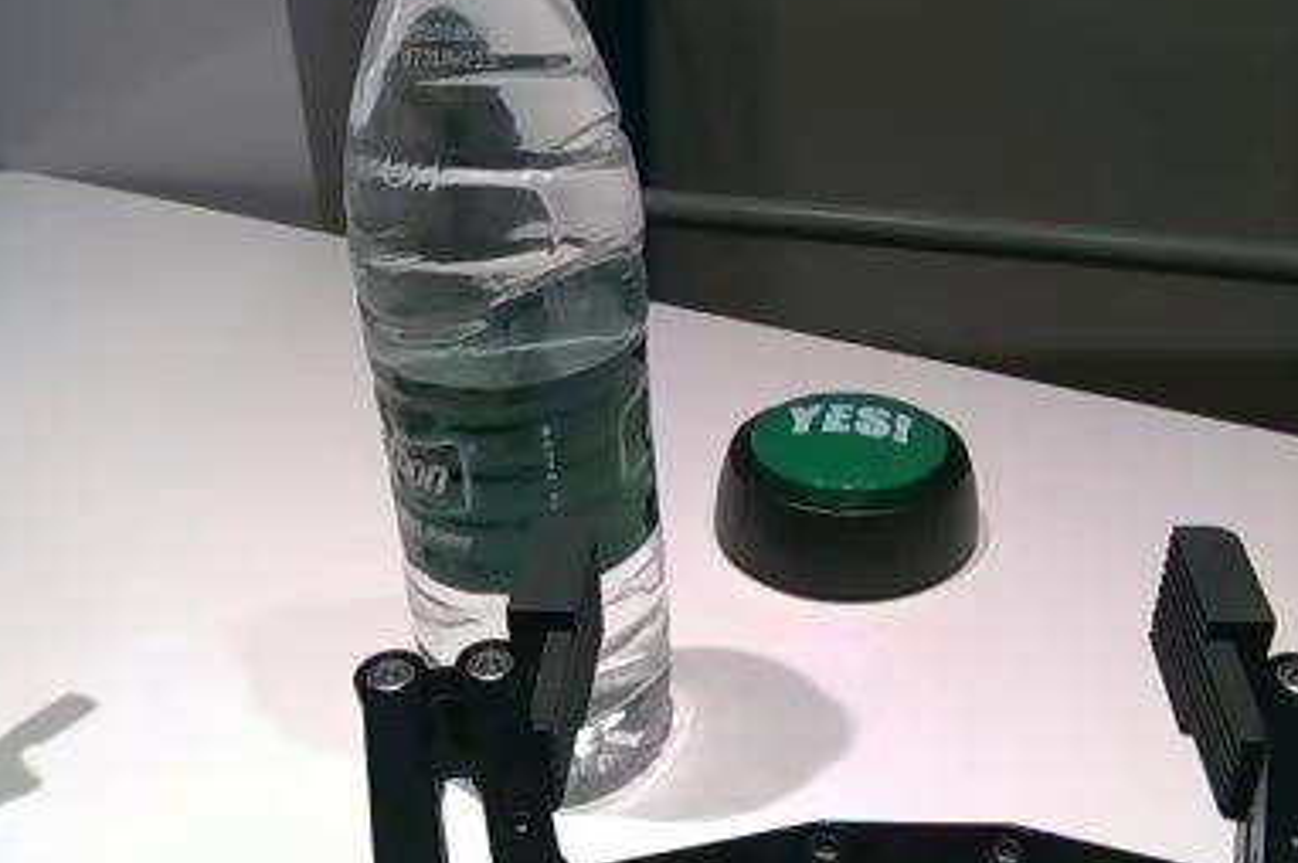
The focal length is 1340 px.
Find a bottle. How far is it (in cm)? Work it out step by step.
Pixel: (494, 191)
Edges: (362, 315), (644, 297)
Size in pixels = √((644 - 362)² + (315 - 297)²) = 283 px
Actual size ≈ 6.0 cm
Distance = focal length · actual size / size in pixels = 1340 · 6.0 / 283 = 28.4 cm
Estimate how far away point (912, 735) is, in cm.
36.4
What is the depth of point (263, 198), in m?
0.734
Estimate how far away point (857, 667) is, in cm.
39.1
